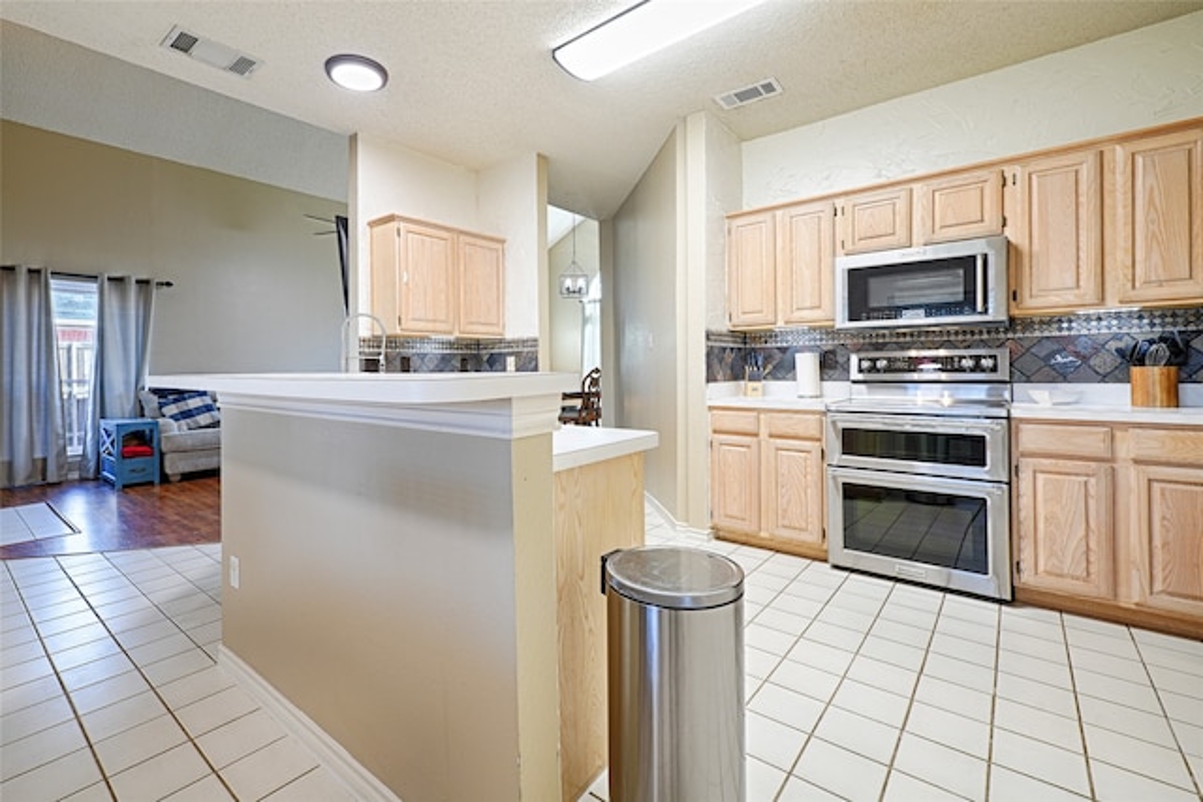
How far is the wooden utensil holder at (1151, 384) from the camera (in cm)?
248.6
